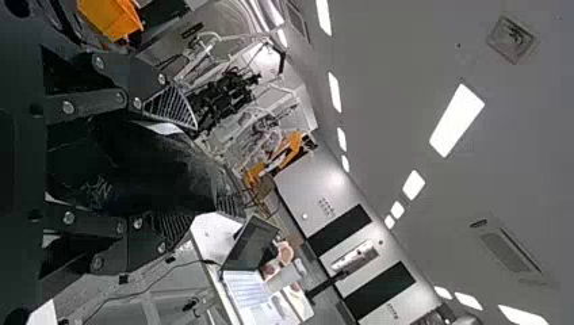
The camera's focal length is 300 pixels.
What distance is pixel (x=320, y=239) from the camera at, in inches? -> The camera is separated from pixel (x=320, y=239) by 324.3 in.
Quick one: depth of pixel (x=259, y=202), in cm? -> Pixel (x=259, y=202) is at a depth of 475.4 cm.
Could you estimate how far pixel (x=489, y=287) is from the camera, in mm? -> The z-distance from the camera to pixel (x=489, y=287) is 4664 mm.
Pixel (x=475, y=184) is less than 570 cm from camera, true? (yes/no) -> Yes.
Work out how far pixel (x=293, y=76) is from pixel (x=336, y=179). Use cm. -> Taking depth into account, pixel (x=293, y=76) and pixel (x=336, y=179) are 302.9 cm apart.
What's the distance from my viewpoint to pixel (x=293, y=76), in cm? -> The distance between the lens and pixel (x=293, y=76) is 761.1 cm.
